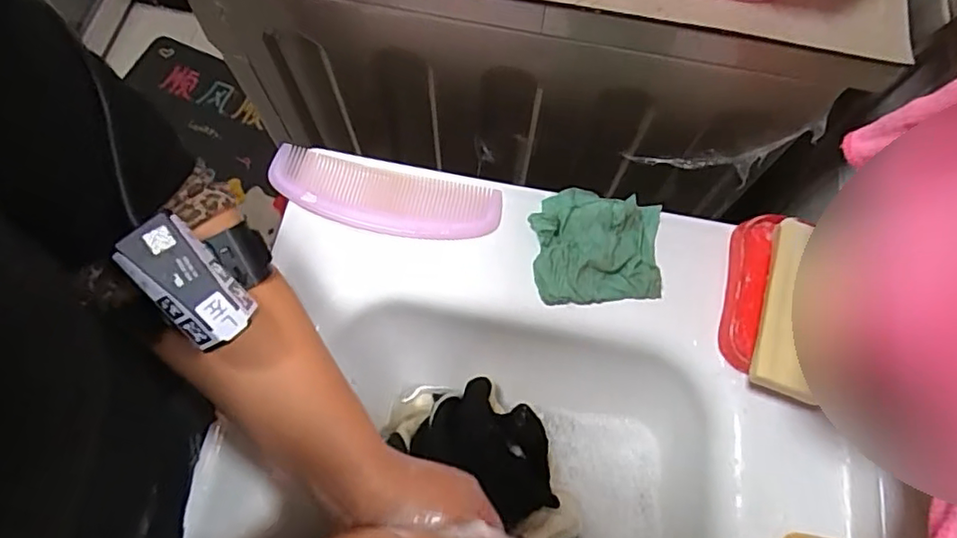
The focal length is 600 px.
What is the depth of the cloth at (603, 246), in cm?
49.1
